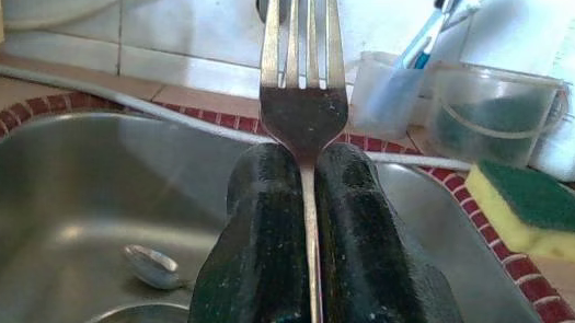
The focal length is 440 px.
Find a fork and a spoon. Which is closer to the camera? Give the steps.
Fork: at (303, 117), depth ≈ 11.5 cm
Spoon: at (152, 265), depth ≈ 45.1 cm
Depths: 11.5 < 45.1
Closer to the camera: fork
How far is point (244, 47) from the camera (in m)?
0.50
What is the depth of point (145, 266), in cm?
44.8
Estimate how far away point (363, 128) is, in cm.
47.1
